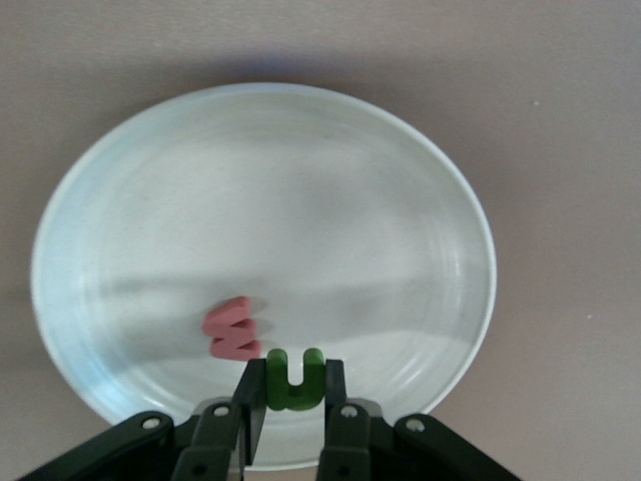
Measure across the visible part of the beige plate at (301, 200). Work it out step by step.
True size ≈ 18.6 cm
Opposite edges: (32, 255), (493, 250)
Apparent size = √((493 - 32)² + (255 - 250)²) = 461 px
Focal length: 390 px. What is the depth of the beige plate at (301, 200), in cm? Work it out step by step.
Distance = focal length × true size / apparent size = 390 × 18.6 / 461 = 15.7 cm
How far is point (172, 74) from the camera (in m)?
0.150
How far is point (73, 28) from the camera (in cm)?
14.0
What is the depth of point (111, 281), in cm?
17.4
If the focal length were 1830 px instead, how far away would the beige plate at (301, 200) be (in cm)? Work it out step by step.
Distance = focal length × true size / apparent size = 1830 × 18.6 / 461 = 73.8 cm
